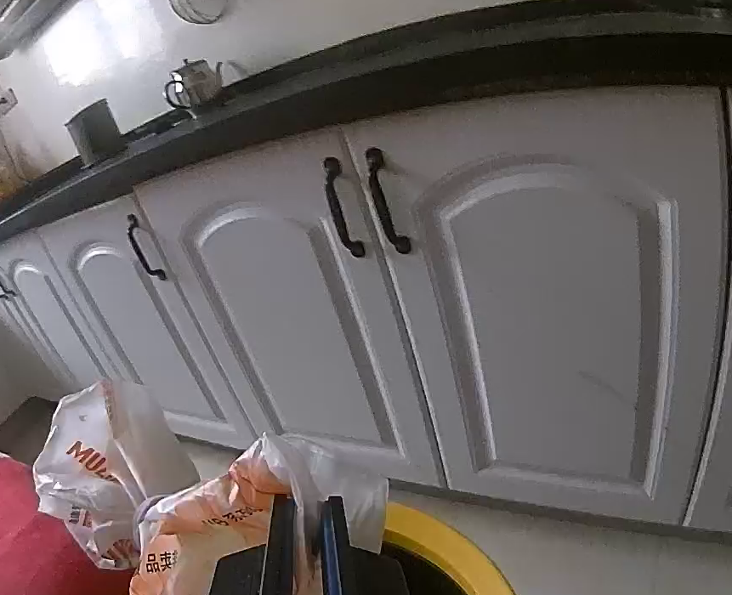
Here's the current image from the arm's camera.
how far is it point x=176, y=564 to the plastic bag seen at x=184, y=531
A straight line from point x=176, y=564 to the plastic bag seen at x=184, y=531 would be 0.9cm long.
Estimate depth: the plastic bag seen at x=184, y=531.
From the viewpoint of this photo, the plastic bag seen at x=184, y=531 is 11.7cm away.
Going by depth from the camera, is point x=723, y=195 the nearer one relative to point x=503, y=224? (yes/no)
Yes.
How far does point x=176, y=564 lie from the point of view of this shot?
In camera coordinates, point x=176, y=564 has a depth of 11.2cm.
